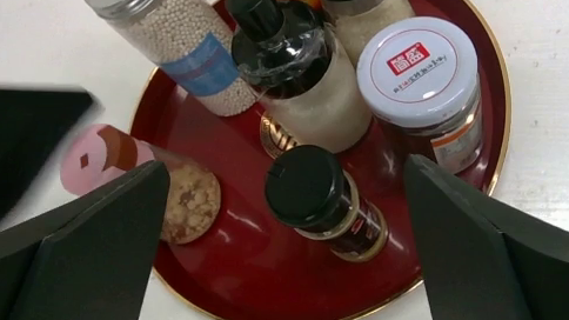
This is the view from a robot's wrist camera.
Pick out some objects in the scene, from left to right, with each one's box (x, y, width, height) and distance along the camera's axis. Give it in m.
1. small black-capped spice jar: [265, 146, 123, 116]; 0.217 m
2. jar with white lid: [357, 16, 125, 157]; 0.234 m

